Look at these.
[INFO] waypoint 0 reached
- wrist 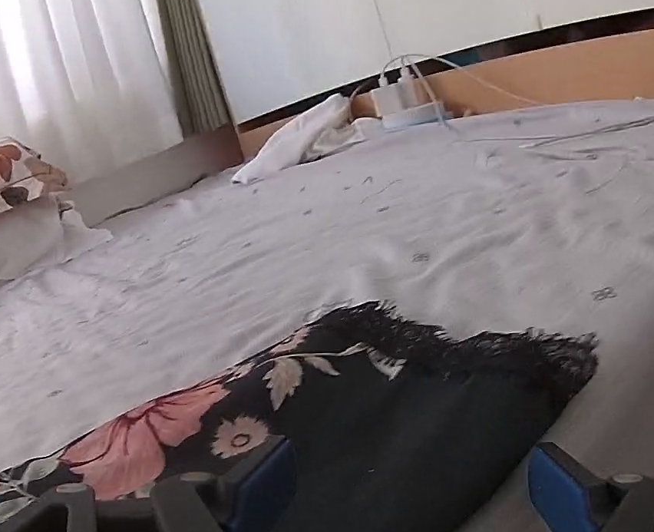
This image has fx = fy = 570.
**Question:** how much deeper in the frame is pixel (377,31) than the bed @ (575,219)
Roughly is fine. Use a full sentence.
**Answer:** Pixel (377,31) sits deeper in the scene than the bed @ (575,219), by 31 in.

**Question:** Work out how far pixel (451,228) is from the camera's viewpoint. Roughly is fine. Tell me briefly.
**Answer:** In camera coordinates, pixel (451,228) has a depth of 16 in.

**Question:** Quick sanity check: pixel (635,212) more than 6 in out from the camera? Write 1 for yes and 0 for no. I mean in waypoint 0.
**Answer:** 1

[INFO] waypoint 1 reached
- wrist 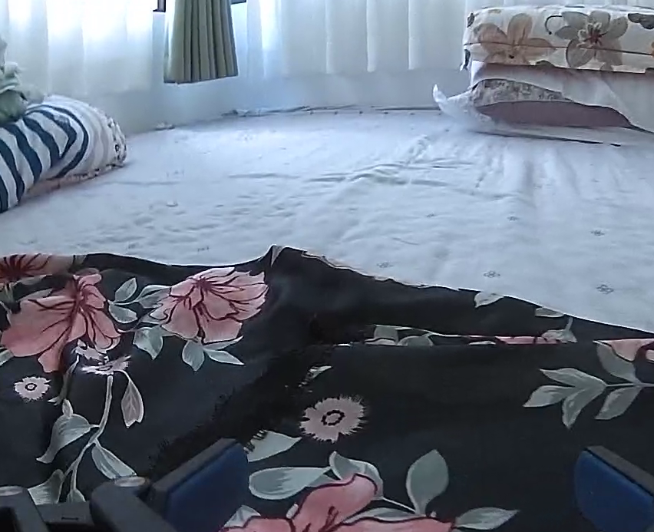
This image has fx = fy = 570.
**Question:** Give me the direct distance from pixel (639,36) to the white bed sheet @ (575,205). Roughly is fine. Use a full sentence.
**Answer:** In the real scene, pixel (639,36) and the white bed sheet @ (575,205) are separated by 29 in, point to point.

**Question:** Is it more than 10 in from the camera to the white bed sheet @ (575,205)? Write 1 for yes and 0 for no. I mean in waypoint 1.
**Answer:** 1

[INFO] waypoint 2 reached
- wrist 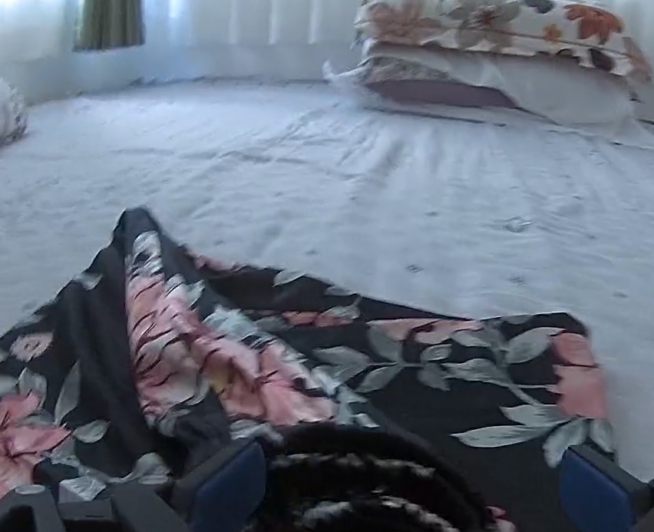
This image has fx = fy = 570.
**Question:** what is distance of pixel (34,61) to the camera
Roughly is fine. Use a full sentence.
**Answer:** Seen from the camera, pixel (34,61) lies at a depth of 60 in.

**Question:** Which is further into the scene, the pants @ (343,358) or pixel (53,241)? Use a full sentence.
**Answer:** Of the pants @ (343,358) and pixel (53,241), the one sitting further away is pixel (53,241).

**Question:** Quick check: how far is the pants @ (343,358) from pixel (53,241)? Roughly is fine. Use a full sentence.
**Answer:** Measured point to point, the pants @ (343,358) and pixel (53,241) are 13 in apart.

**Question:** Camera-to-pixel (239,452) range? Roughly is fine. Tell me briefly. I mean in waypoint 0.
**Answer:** Looking through the camera, pixel (239,452) is about 8 in away.

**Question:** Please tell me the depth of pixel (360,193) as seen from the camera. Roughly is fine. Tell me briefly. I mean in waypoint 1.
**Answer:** The photo places pixel (360,193) at a depth of 26 in.

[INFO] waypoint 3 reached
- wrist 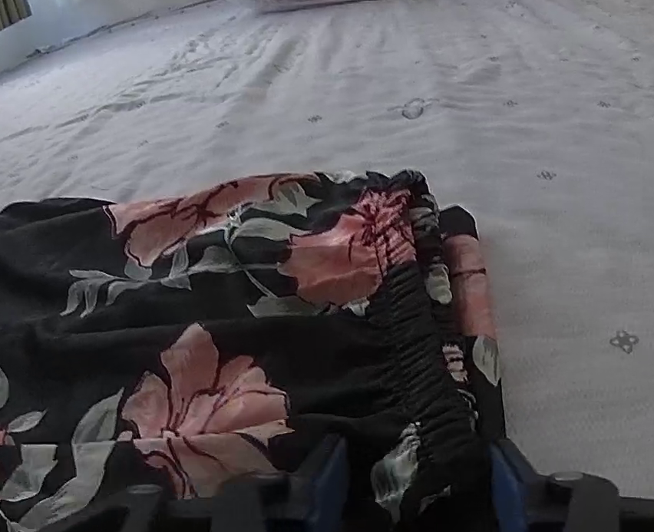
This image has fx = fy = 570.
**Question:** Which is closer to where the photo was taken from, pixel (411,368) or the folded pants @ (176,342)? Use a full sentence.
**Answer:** Comparing pixel (411,368) with the folded pants @ (176,342), the nearer to the camera is pixel (411,368).

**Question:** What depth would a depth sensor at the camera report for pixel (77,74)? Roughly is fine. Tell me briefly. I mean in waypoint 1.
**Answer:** The distance between the lens and pixel (77,74) is 55 in.

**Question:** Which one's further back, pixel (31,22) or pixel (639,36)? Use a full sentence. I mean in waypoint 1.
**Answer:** Seen from the camera, of pixel (31,22) and pixel (639,36) the further one is pixel (31,22).

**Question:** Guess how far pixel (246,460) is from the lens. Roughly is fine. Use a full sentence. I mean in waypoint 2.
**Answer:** The estimated depth of pixel (246,460) from the camera is 5 in.

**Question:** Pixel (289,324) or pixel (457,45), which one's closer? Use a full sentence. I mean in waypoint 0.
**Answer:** In the comparison between pixel (457,45) and pixel (289,324), the closer to the camera is pixel (289,324).

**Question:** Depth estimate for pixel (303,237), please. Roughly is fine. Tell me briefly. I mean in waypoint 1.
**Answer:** The z-distance from the camera to pixel (303,237) is 20 in.

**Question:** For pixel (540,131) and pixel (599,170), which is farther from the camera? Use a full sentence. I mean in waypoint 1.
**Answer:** Of the two, pixel (540,131) and pixel (599,170), the farther is pixel (540,131).

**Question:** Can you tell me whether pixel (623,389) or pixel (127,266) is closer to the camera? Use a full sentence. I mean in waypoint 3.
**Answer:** The nearer to the camera, of pixel (623,389) and pixel (127,266), is pixel (623,389).

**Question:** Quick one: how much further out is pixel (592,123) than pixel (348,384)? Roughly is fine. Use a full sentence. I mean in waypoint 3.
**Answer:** Taking pixel (348,384) as the reference, pixel (592,123) is farther away by 8 in.

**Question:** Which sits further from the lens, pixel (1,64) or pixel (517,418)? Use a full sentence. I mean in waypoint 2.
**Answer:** Out of pixel (517,418) and pixel (1,64), the one further from the camera is pixel (1,64).

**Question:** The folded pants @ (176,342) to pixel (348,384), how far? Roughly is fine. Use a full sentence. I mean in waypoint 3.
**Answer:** The estimated distance from pixel (348,384) to the folded pants @ (176,342) is 3 in.

